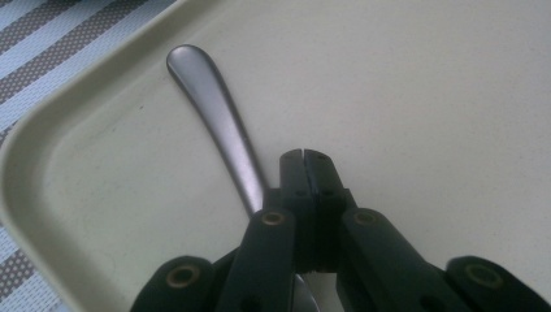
What is the depth value of the slim steel utensil handle, in mm? No need to be exact. Digits only. If it isn't there, say "none".
117
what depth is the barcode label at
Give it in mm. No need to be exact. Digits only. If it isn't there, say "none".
none
Ranking the point at (372,112) and the point at (148,229) by distance from the camera, which comes out farther?
point at (372,112)
Tell me how far into the scene the point at (281,102) sits, measured from the camera. Give it in mm. No need to be exact. Digits only.
125
